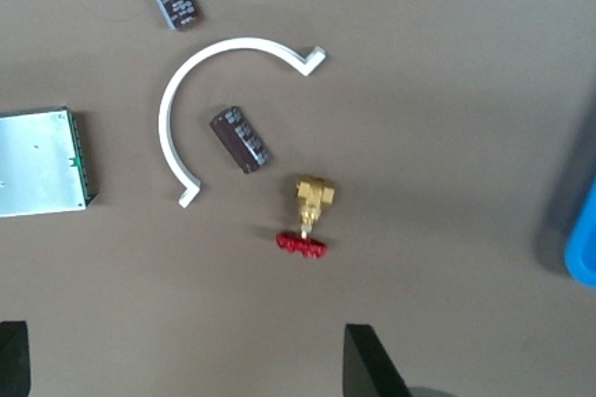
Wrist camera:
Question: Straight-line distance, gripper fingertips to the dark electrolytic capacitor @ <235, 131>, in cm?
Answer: 34.6cm

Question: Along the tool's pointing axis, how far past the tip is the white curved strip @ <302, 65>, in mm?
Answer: 329mm

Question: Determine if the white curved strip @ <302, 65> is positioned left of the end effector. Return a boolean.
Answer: false

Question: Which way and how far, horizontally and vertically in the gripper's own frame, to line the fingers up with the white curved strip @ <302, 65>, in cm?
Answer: 8.5cm to the right / 11.1cm up

